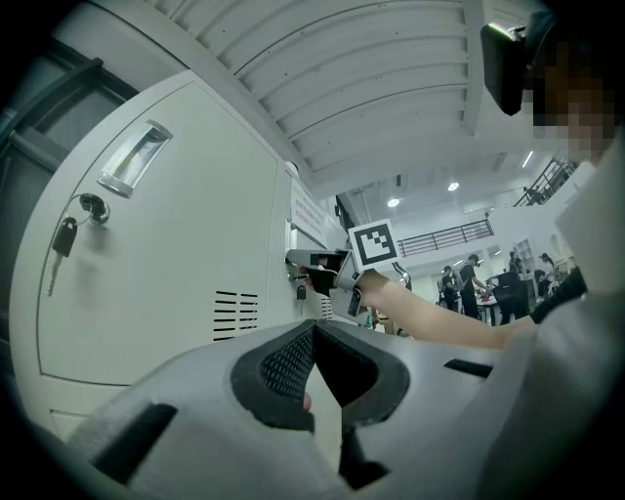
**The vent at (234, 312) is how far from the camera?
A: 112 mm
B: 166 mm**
B

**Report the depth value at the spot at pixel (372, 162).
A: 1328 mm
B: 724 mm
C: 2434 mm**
A

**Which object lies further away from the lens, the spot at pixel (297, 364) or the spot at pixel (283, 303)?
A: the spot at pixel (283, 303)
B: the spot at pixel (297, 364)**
A

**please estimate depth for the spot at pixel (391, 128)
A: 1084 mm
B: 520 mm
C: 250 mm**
A

